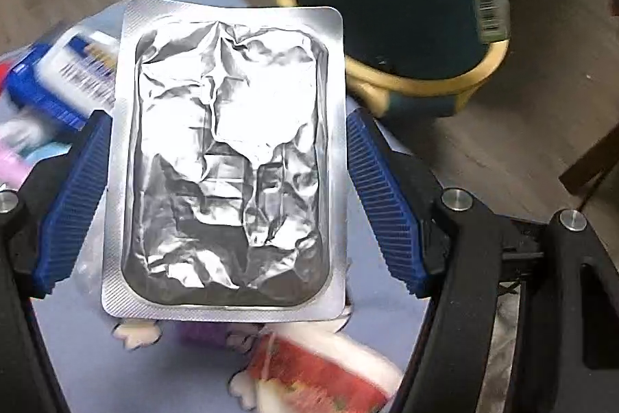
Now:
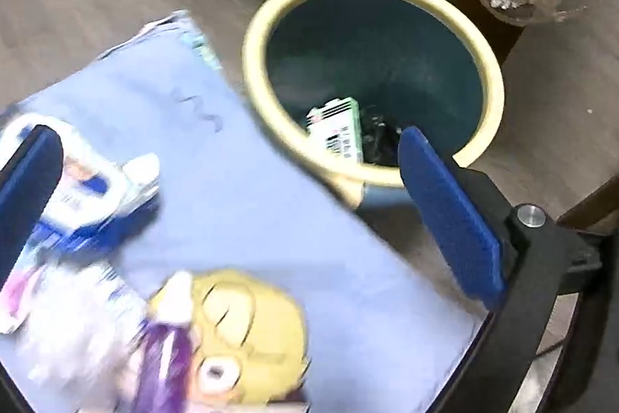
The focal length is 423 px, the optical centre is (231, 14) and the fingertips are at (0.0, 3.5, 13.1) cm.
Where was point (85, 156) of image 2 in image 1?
[126, 75]
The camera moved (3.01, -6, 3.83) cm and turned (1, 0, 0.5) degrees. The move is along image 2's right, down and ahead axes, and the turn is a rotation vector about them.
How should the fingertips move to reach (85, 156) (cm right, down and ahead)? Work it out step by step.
In image 1: (126, 75)
Lens distortion: too large to triangulate
Depth by eye ≈ 29.1 cm
Right of the camera ≈ -10.9 cm
Down from the camera ≈ 10.6 cm
From the fingertips = (right, down, depth) − fingertips = (-10.9, 10.6, 29.1) − (0.0, 3.5, 13.1) = (-10.9, 7.1, 16.0) cm
Is that point where the fingertips would close? no
